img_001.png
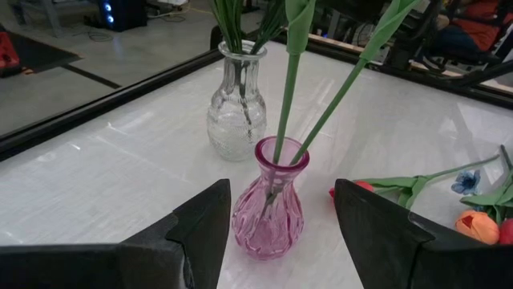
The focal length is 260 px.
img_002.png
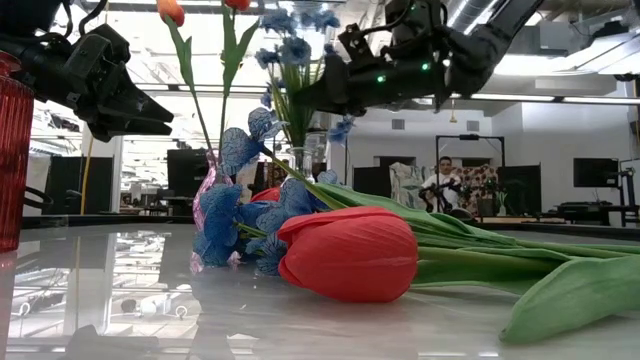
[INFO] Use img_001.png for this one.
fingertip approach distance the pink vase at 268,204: 7 centimetres
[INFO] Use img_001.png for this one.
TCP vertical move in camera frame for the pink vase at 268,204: down
